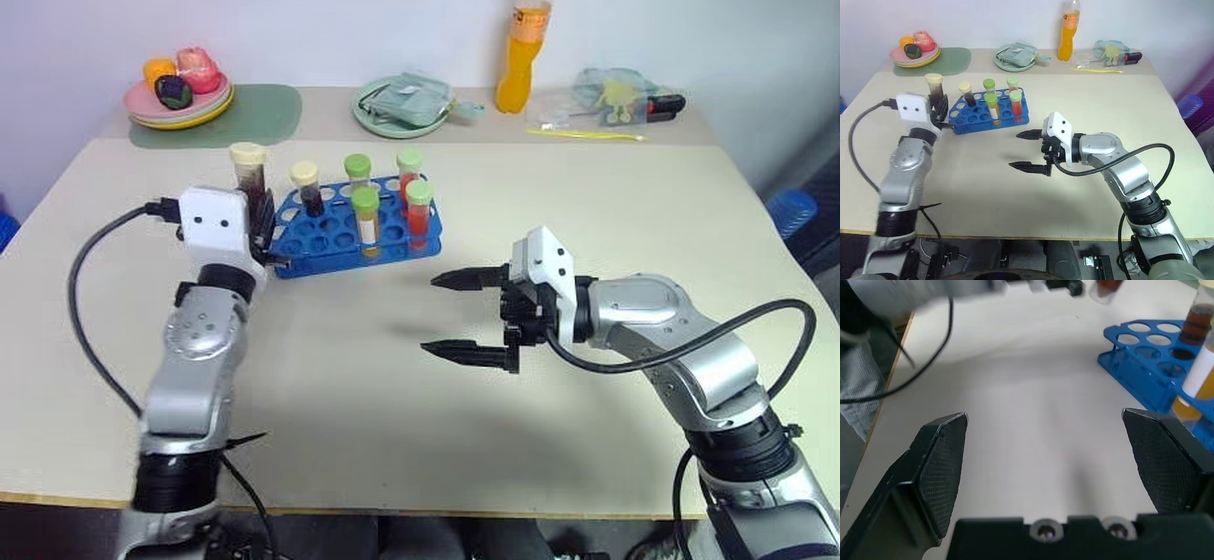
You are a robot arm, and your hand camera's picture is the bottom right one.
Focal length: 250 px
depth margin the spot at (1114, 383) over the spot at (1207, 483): 24 centimeters.
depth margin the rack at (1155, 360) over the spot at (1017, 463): 4 centimeters.
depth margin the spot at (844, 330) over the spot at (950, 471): 14 centimeters.
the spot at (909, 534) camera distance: 6 centimeters.
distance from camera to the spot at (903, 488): 6 centimeters.
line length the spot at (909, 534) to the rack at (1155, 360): 28 centimeters.
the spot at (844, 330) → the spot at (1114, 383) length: 29 centimeters.
